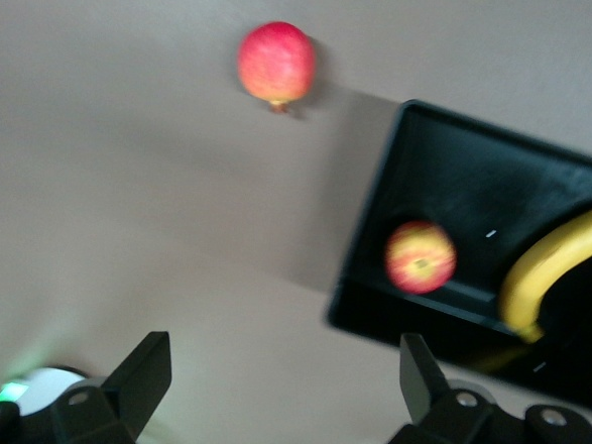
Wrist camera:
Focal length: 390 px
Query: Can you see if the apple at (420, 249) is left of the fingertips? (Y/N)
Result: N
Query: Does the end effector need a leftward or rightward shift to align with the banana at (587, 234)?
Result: right
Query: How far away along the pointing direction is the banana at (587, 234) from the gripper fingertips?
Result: about 24.4 centimetres
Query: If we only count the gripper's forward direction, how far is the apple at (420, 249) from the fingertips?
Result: about 23.5 centimetres
